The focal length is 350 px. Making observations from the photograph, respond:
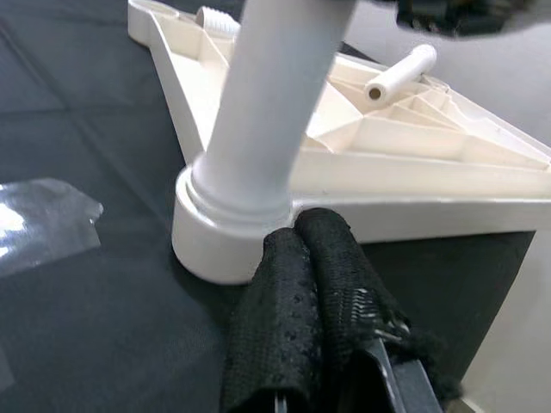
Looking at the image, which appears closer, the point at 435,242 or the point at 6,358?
the point at 6,358

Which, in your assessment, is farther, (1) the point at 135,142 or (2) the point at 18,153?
(1) the point at 135,142

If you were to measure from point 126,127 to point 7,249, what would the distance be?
11.7 cm

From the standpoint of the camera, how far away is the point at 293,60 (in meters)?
0.112

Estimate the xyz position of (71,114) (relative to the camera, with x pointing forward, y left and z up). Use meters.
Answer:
(0.224, 0.135, 0.059)

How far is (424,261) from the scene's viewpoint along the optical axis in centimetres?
22.8

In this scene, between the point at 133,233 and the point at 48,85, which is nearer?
the point at 133,233

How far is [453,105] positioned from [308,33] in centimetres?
37.6

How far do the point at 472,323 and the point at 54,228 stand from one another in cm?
22.7

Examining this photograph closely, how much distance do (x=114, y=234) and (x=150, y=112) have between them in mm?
128

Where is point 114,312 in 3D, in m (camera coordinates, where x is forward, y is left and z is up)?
(0.133, 0.063, -0.041)

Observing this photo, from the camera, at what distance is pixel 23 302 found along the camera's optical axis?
0.410 feet

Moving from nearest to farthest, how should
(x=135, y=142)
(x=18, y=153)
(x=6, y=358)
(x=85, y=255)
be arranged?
(x=6, y=358), (x=85, y=255), (x=18, y=153), (x=135, y=142)

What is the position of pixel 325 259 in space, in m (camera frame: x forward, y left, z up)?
(0.070, -0.009, -0.011)

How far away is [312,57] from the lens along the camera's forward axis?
0.113 metres

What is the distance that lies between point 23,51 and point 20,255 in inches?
8.19

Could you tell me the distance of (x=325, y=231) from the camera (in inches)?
3.15

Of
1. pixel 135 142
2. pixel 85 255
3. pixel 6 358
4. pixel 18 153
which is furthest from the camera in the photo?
pixel 135 142

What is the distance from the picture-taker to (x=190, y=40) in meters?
0.353

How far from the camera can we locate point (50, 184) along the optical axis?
0.171 metres

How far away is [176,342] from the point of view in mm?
132

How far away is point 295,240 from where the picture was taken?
0.269ft

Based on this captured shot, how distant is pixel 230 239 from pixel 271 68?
66mm
